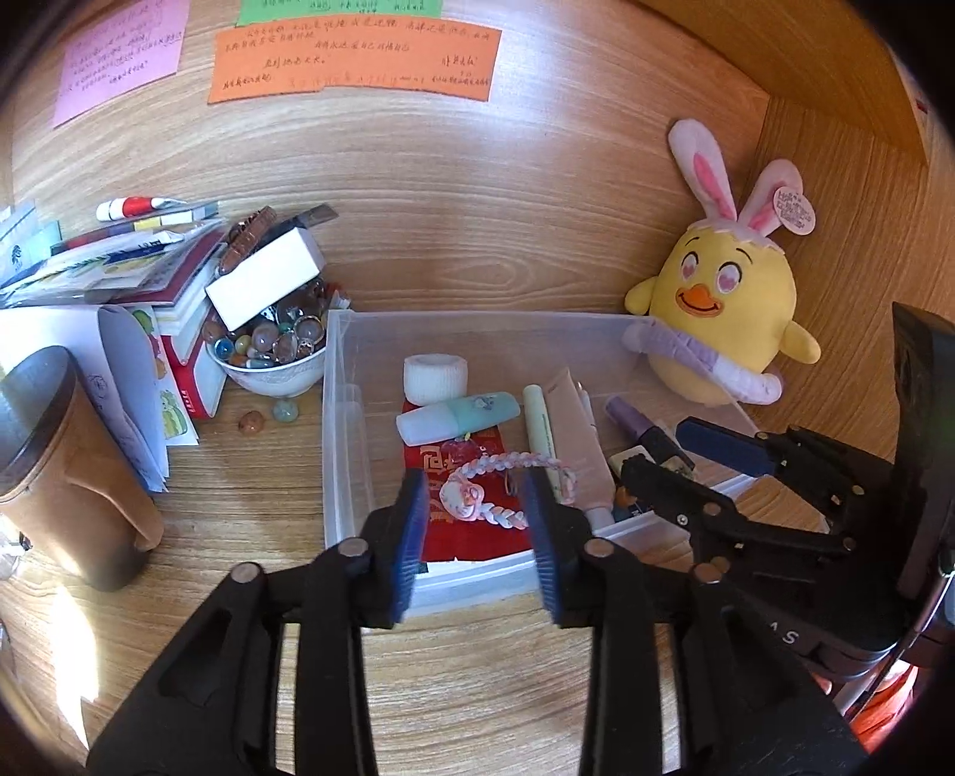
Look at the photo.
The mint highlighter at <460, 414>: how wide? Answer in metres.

about 0.021 m

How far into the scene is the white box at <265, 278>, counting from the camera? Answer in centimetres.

about 19.0 cm

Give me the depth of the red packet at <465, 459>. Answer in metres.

about 0.181 m

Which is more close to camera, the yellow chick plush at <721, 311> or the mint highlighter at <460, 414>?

the mint highlighter

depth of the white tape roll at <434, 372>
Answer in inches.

about 8.2 in

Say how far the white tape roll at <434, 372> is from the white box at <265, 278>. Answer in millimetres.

about 121 mm

